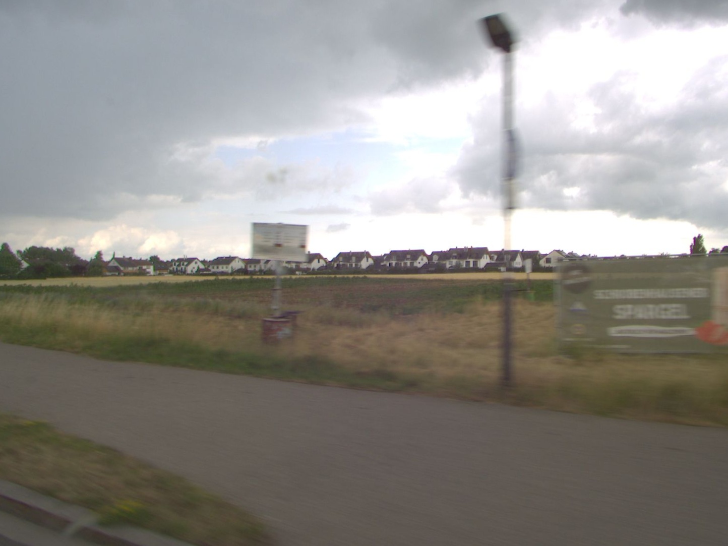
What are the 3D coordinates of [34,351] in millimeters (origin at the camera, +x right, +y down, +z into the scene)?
(-6886, 1573, 10838)

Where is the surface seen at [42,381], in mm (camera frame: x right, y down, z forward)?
(-4586, 1491, 7384)

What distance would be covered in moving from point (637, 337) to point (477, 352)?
3.09 meters

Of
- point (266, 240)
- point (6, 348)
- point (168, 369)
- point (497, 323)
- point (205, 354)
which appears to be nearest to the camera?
point (168, 369)

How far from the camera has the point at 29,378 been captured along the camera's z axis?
7756mm

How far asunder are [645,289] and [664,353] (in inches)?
47.4

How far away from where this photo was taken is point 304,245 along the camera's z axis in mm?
10061

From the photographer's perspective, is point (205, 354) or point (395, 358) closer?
point (395, 358)

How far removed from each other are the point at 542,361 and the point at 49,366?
8.28 m

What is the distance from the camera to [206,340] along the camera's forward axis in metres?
9.94

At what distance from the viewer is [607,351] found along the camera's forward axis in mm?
9168

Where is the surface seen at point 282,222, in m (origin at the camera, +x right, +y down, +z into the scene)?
(-1.63, -0.98, 10.16)

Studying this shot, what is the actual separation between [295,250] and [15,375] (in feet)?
16.1

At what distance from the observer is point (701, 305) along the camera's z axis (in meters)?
8.85

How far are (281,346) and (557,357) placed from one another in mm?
4991

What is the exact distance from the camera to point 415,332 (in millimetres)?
13543

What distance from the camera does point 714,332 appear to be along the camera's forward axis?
876cm

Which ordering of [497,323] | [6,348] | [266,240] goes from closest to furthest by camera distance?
[266,240], [6,348], [497,323]

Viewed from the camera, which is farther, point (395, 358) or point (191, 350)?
point (191, 350)

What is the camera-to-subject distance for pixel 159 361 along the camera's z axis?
9079 millimetres

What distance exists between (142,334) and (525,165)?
339 inches

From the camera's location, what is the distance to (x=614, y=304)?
9276 millimetres

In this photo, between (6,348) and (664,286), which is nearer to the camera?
(664,286)
